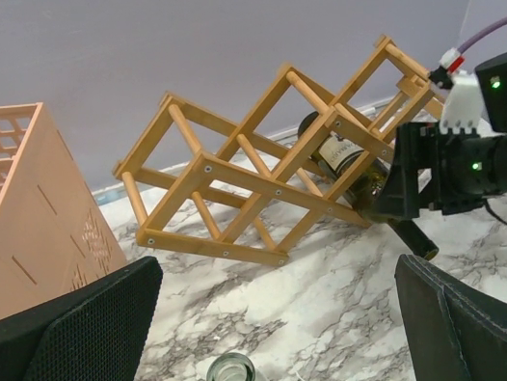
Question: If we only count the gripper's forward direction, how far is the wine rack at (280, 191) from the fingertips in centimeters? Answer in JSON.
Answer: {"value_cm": 25.1}

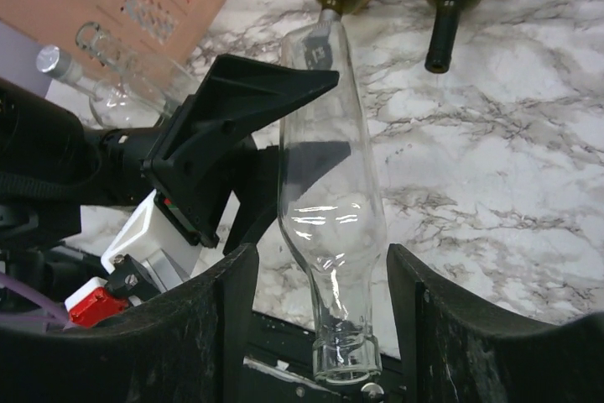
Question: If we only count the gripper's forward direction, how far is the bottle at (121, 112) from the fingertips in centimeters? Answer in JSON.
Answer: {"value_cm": 30.5}

